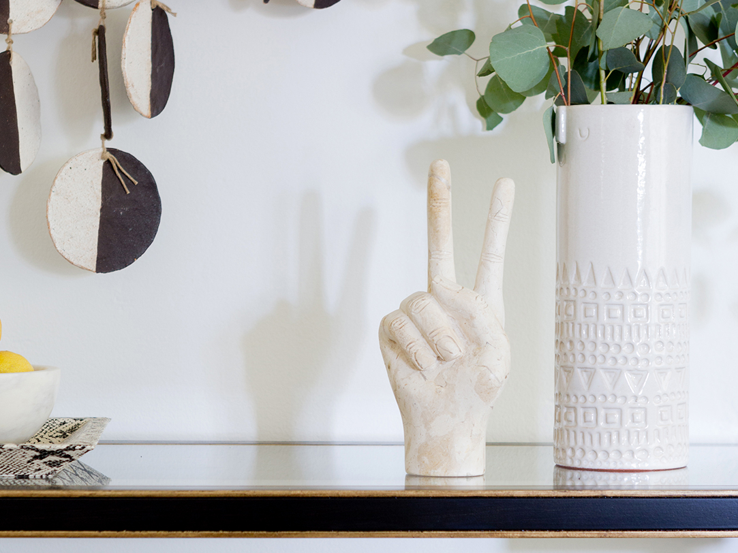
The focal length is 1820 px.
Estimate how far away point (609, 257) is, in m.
1.506
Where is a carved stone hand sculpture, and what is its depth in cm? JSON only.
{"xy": [450, 343], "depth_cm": 149.9}
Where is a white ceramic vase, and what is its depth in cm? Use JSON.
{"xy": [621, 285], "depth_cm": 150.8}
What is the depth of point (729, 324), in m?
1.750
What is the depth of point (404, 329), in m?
1.516
